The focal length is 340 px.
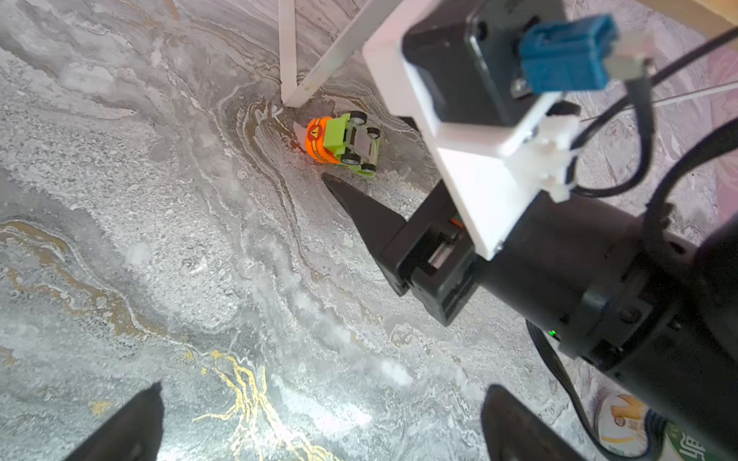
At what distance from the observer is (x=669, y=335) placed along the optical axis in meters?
0.130

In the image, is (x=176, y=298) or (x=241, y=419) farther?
(x=241, y=419)

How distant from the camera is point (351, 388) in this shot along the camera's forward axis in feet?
0.829

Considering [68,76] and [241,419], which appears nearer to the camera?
[68,76]

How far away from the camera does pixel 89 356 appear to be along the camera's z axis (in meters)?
0.164

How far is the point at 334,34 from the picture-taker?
0.249 m

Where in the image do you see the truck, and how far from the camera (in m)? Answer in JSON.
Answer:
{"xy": [342, 146], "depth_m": 0.212}

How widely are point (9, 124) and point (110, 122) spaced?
43mm

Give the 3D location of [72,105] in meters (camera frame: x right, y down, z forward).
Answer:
(-0.157, -0.062, 0.159)

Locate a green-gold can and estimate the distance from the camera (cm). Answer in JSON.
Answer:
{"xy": [631, 432], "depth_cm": 39.0}

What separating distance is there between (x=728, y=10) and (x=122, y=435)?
291 millimetres

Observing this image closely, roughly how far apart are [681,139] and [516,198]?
1.972 ft

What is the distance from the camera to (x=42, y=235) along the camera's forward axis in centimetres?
15.3

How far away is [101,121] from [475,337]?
1.044ft

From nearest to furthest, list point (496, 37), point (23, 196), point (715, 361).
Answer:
point (496, 37)
point (715, 361)
point (23, 196)

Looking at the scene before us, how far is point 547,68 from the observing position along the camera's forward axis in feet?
0.314

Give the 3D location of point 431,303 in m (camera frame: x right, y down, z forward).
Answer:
(0.026, 0.030, 0.160)

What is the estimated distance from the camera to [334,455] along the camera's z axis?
0.244m

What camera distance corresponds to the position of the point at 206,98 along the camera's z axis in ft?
0.647
